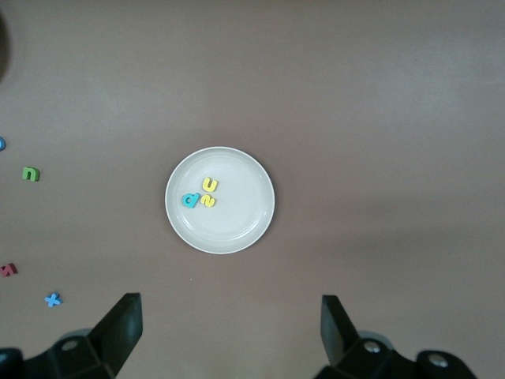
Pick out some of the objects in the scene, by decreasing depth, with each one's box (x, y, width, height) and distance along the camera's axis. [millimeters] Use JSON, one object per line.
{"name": "blue plus sign", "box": [45, 293, 17, 14], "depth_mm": 600}
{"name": "red letter m", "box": [0, 263, 17, 14], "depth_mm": 590}
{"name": "white plate", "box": [165, 147, 110, 107], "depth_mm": 575}
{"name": "blue letter", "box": [182, 193, 18, 15], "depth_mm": 564}
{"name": "green letter n", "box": [22, 167, 17, 15], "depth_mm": 560}

